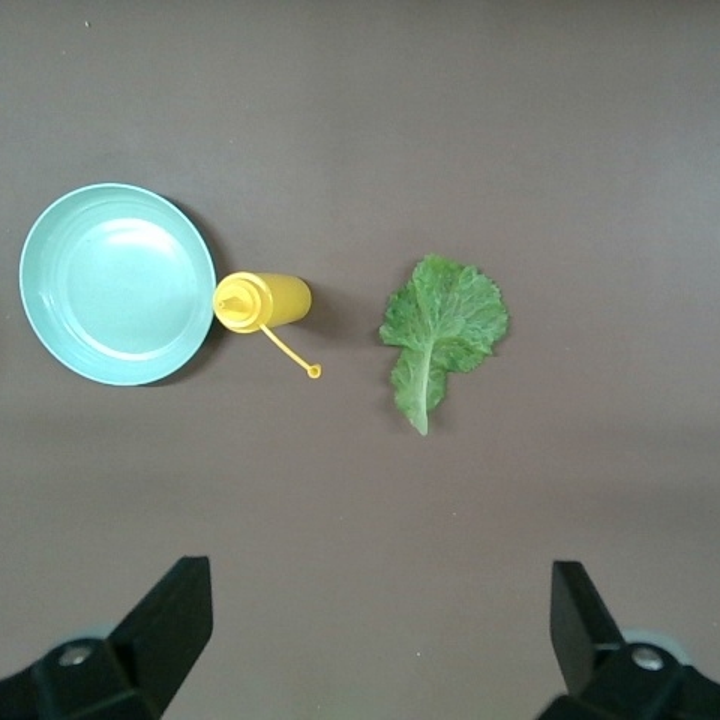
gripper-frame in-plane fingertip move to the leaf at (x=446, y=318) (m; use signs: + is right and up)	0.04, 0.05
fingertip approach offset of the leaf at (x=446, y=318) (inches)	16
